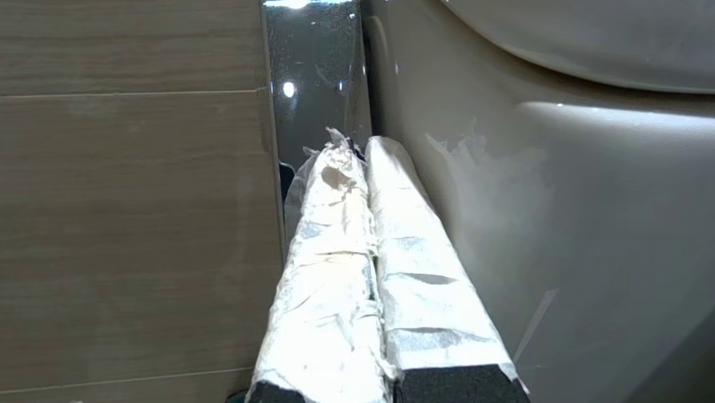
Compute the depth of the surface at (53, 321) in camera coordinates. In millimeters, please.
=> 422
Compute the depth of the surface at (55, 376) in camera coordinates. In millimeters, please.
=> 471
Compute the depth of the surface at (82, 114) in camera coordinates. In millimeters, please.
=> 309
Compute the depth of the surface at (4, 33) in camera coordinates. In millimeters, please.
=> 271
